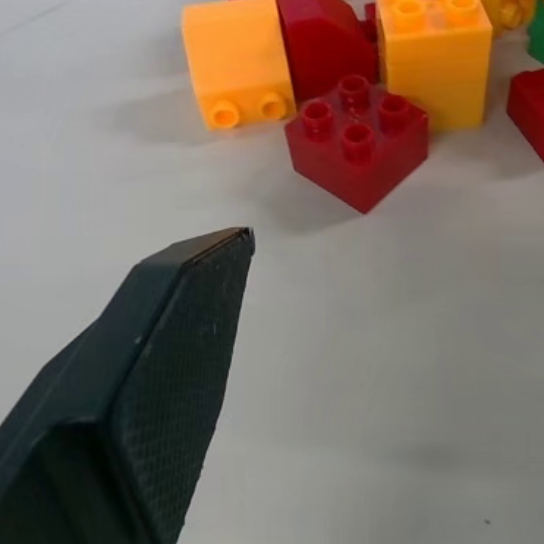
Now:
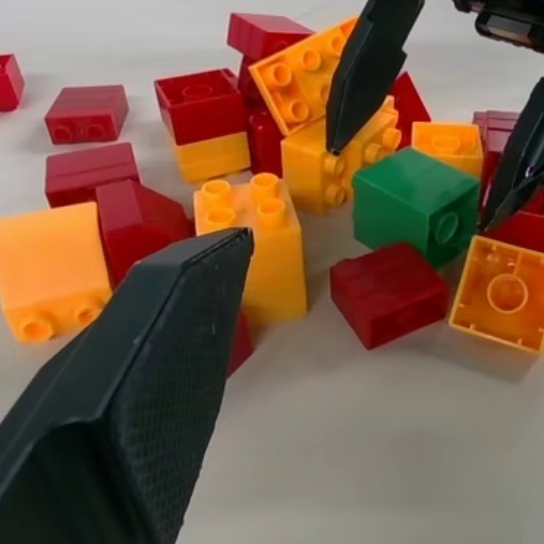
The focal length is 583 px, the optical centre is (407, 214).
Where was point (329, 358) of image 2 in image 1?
[504, 170]
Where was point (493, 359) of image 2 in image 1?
out of view
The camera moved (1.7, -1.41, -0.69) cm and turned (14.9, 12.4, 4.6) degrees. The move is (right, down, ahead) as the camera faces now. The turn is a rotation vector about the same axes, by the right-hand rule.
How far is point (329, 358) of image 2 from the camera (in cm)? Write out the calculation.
Match in image 1: (504, 170)
Lens distortion: small
With the camera's turn undone = (504, 170) rotated by (-14.9, -12.4, -4.6) degrees = (379, 320)
Disparity in x = 379 − 329 = 50 px
Pixels from centre = 379 − 407 = -28 px
Depth = (focal length × move right − pixels from centre × move ahead) ÷ disparity = (583 × 1.7 − (-28) × (-0.69)) ÷ 50 = (991.1 − 19.32) ÷ 50 = 971.78 ÷ 50 = 19.4 cm
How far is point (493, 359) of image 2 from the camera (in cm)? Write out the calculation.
Match in image 1: out of view, so can't triangulate
Depth ≈ 19.2 cm
